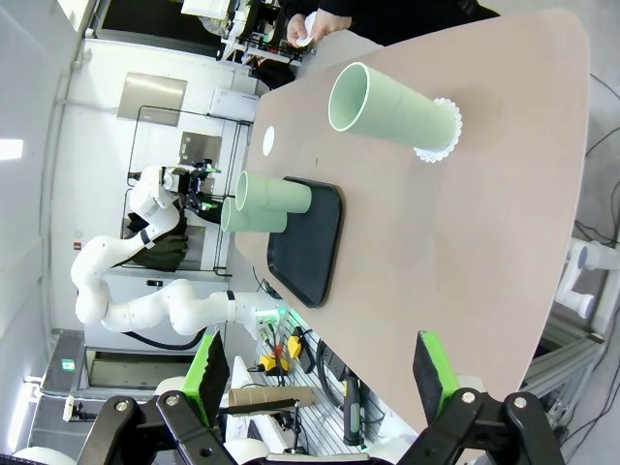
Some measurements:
**Question:** need distance the spot at x=563, y=350 to the spot at x=413, y=61
I need it in cm.
**Answer:** 81.7

**Question:** Which has more distance from the camera: the spot at x=413, y=61 or the spot at x=119, y=346?
**Answer:** spot at x=119, y=346

**Question:** I'd like the distance from the camera to the spot at x=116, y=294. I need it in cm.
**Answer:** 393.2

**Question:** Estimate the distance that separates the spot at x=116, y=294 and the spot at x=555, y=221. I need it in cm.
**Answer:** 459.7

**Question:** Which one is closer to the lens, the spot at x=25, y=317 or the spot at x=386, y=58, in this image?
**Answer:** spot at x=386, y=58

